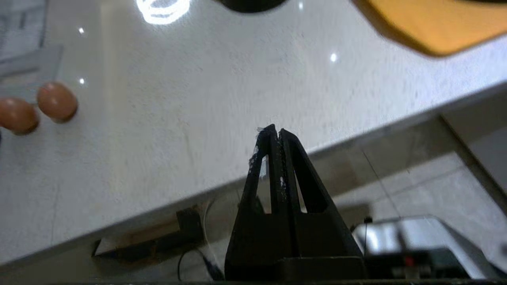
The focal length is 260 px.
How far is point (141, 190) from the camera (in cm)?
32.8
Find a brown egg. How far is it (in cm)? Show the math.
Location: (57, 101)
Edge pixels: (46, 115), (66, 88)
Apparent span = √((66 − 46)² + (115 − 88)²) = 34 px
Actual span ≈ 5.1 cm
Distance = focal length × actual span / apparent span = 260 × 5.1 / 34 = 39.0 cm
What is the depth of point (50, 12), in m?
0.498
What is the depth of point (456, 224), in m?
1.027
